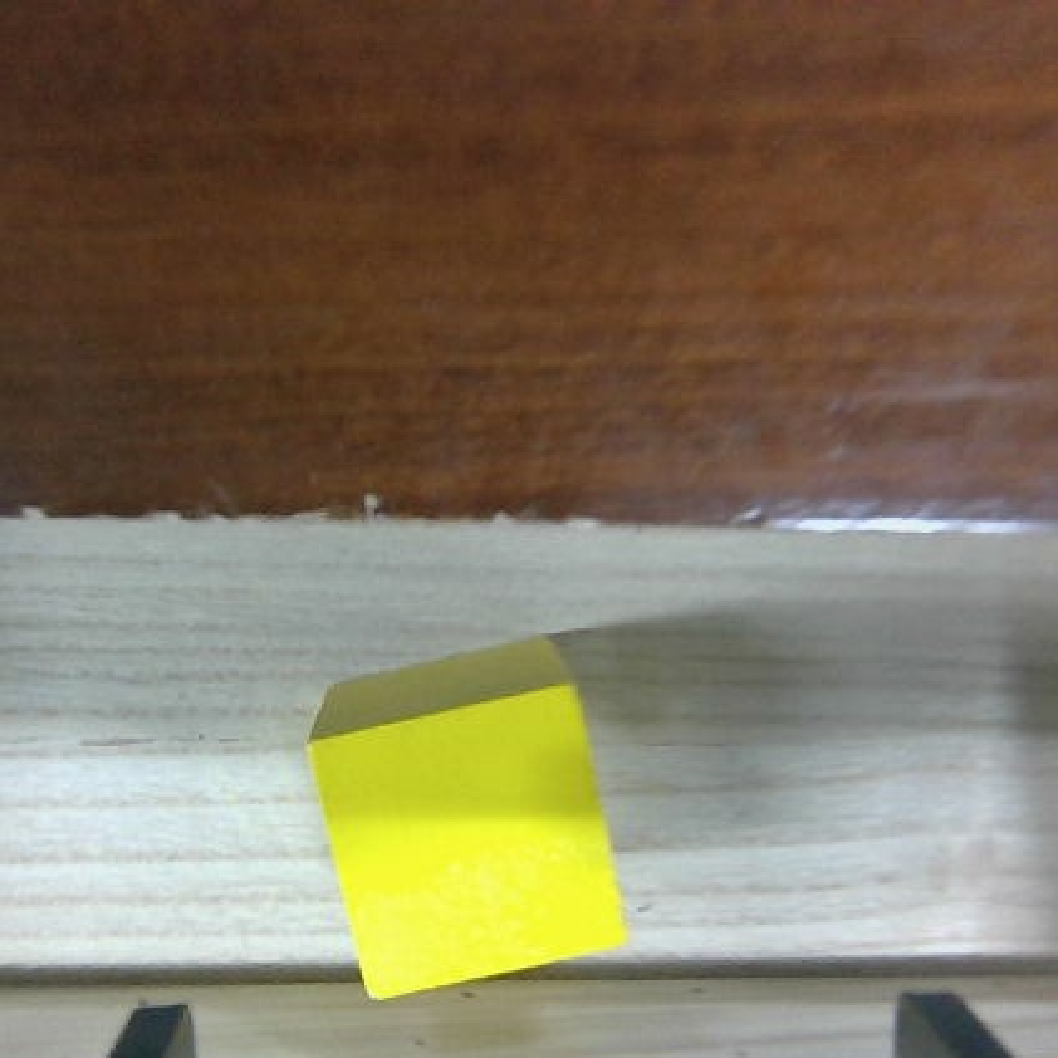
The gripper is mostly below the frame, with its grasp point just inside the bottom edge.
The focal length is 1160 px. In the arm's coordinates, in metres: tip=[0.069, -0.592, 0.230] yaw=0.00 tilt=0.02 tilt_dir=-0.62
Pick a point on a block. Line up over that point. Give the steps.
Block: pixel (453, 772)
Going straight down, the gripper lands at: (507, 878)
Offset right in the image ≈ -0.010 m
Offset up in the image ≈ 0.020 m
Image right, in the arm's axes = (cos(yaw), sin(yaw)) = (cos(0.00), sin(0.00)) = (1.000, 0.000)
Image up, in the arm's axes = (-sin(yaw), cos(yaw)) = (0.000, 1.000)
Move = offset right × image right + offset up × image up = -0.010 × (1.000, 0.000) + 0.020 × (0.000, 1.000) = (-0.010, 0.020) m
New position = tip + move = (0.069, -0.592) + (-0.010, 0.020) = (0.059, -0.572) m
Length of the move = √((-0.010)² + 0.020²) = 0.022 m
Lined up before the move (within 0.02 m)? 0.022 ≥ 0.02, so no
